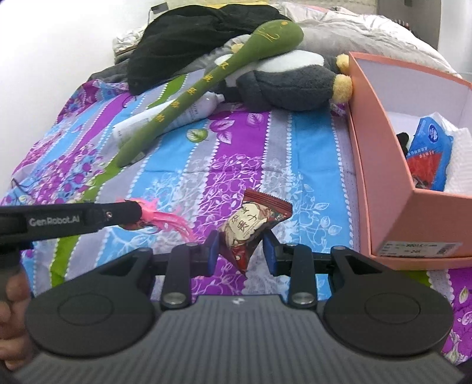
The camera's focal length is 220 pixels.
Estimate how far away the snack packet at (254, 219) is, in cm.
14.9
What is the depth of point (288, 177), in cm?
28.4
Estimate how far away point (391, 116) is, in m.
0.351
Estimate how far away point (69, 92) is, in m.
1.105
